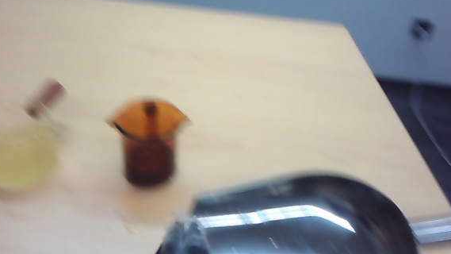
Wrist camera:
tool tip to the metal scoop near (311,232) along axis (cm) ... 13
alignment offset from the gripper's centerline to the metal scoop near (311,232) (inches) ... right: 3, down: 7
